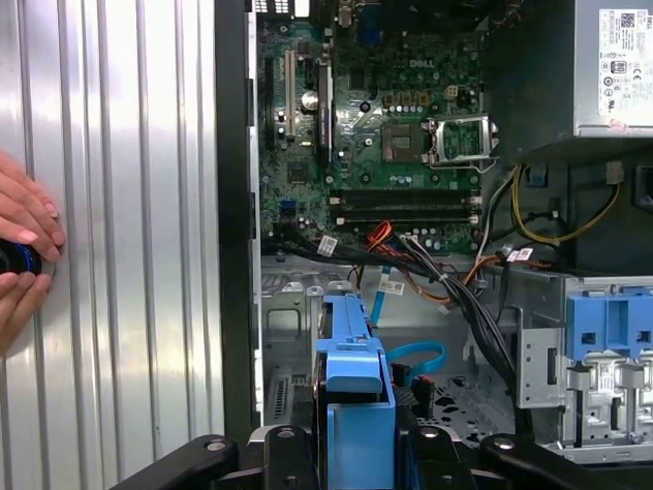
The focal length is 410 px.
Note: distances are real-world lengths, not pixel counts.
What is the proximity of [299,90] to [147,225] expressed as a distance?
215 millimetres

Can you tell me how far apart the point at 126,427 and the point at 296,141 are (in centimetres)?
36.3

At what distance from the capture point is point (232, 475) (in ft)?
0.331

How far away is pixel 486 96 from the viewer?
1.444 feet

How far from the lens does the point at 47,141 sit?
1.402 ft

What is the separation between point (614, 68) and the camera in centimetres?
30.4

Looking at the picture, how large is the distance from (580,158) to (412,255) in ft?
0.630

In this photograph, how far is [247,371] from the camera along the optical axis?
10.86 inches

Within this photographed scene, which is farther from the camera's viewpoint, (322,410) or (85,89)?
(85,89)

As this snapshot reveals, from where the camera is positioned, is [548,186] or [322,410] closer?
[322,410]

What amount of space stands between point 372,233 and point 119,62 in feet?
1.054

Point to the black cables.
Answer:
[451,286]

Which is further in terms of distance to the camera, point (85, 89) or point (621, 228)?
point (85, 89)

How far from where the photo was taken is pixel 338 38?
16.76 inches

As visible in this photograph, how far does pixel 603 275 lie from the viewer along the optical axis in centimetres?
32.1

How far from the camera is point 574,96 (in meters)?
0.303

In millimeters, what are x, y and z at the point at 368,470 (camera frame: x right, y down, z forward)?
(12, 67, 121)

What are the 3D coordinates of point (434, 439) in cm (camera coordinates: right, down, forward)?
(2.9, 5.2, 10.8)
